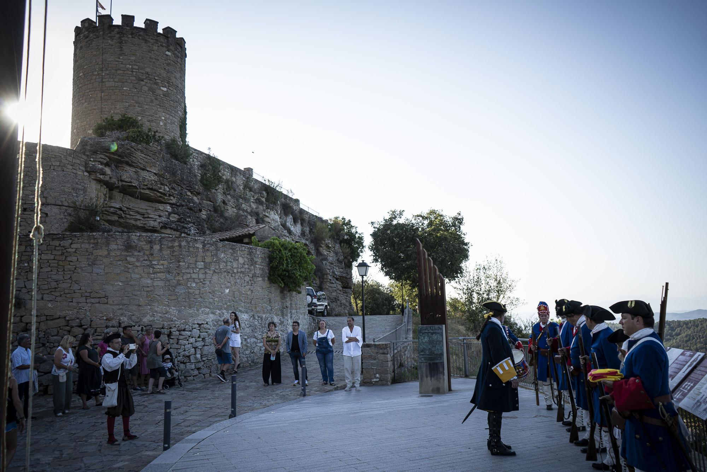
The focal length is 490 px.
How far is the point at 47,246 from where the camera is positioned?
14031 millimetres

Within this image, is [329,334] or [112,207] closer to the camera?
[329,334]

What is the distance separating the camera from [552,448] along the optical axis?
18.7ft

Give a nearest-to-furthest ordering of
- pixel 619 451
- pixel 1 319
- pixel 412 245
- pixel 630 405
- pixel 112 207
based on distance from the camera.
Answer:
1. pixel 1 319
2. pixel 630 405
3. pixel 619 451
4. pixel 112 207
5. pixel 412 245

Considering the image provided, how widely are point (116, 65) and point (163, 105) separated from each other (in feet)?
10.3

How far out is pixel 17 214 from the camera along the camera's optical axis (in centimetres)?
279

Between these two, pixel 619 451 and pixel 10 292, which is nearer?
pixel 10 292

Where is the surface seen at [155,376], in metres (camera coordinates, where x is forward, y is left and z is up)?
(12.18, 4.96, -3.51)

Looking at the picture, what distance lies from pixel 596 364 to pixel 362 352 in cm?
836

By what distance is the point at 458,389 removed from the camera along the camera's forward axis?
11.1m

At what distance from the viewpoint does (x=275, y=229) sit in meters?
31.3

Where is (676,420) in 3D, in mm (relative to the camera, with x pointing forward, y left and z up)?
(3422, -2276, -1298)

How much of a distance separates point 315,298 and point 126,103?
1507 cm

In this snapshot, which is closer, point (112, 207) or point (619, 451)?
point (619, 451)

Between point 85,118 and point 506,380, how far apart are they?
93.6 ft

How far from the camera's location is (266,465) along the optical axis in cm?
536

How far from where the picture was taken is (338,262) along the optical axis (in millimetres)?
37219

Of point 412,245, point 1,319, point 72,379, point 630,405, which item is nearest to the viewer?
point 1,319

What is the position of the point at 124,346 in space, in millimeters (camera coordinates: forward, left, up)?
(8023, 3784, -1817)

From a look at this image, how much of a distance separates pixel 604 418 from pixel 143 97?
93.5ft

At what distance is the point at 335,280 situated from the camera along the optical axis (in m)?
35.5

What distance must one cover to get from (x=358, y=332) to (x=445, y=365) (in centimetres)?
234

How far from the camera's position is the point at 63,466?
5.98 meters
